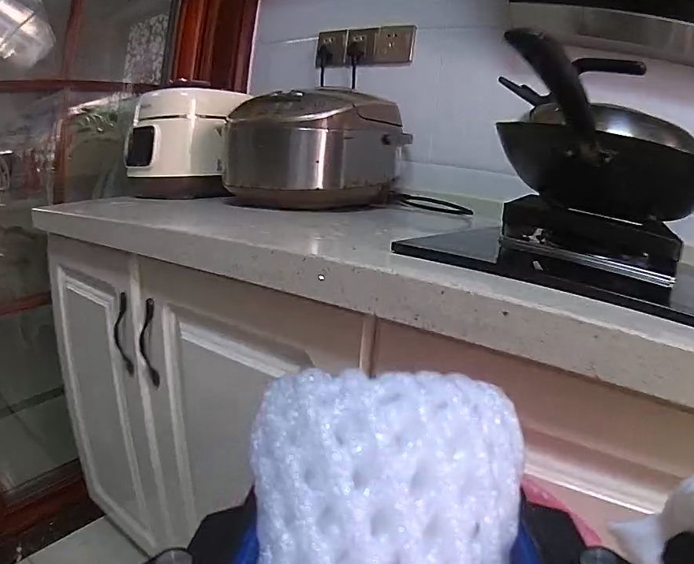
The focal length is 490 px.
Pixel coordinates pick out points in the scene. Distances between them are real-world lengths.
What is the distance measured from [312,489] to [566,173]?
48.7 cm

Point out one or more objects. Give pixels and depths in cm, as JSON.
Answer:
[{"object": "steel rice cooker", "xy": [311, 151], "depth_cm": 73.9}, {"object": "black wok", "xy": [611, 162], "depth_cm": 43.6}, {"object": "pale speckled stone countertop", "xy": [311, 257], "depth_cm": 42.0}, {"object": "bin stand cream cabinet fronts", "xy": [233, 383], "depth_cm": 55.6}]

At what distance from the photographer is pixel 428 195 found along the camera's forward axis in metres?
0.998

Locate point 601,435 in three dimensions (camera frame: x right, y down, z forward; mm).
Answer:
(191, 111, 318)

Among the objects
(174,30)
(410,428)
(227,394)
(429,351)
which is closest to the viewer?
(410,428)

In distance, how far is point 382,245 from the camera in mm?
495

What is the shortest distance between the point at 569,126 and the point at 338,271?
0.839 feet

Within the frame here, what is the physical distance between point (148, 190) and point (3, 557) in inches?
38.20

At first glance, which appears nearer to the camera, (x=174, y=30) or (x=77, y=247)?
(x=77, y=247)

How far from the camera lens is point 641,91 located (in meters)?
0.720

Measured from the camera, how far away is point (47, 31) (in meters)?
0.867

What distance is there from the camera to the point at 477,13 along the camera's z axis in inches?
34.19

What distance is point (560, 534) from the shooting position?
0.083m

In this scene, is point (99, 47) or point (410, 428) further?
point (99, 47)

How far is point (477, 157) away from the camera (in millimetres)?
926

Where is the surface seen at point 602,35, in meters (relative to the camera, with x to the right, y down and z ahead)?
(0.429, -0.452, 0.690)

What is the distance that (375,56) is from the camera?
101.1cm

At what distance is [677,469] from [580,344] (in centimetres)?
13.3
